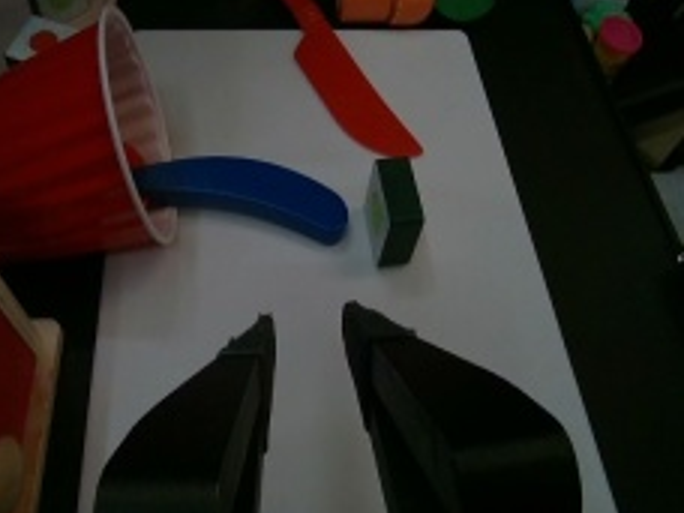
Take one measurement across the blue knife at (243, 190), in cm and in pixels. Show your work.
True size ≈ 11.0 cm
Endpoints: (149, 168), (347, 215)
Size in pixels = √((347 − 149)² + (215 − 168)²) = 204 px
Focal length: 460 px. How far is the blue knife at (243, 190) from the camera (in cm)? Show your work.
Depth = focal length × true size / size in pixels = 460 × 11.0 / 204 = 24.8 cm
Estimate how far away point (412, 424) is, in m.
0.089
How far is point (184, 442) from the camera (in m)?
0.079
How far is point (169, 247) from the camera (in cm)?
25.9
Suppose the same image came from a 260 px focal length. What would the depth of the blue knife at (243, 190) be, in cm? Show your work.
Depth = focal length × true size / size in pixels = 260 × 11.0 / 204 = 14.0 cm
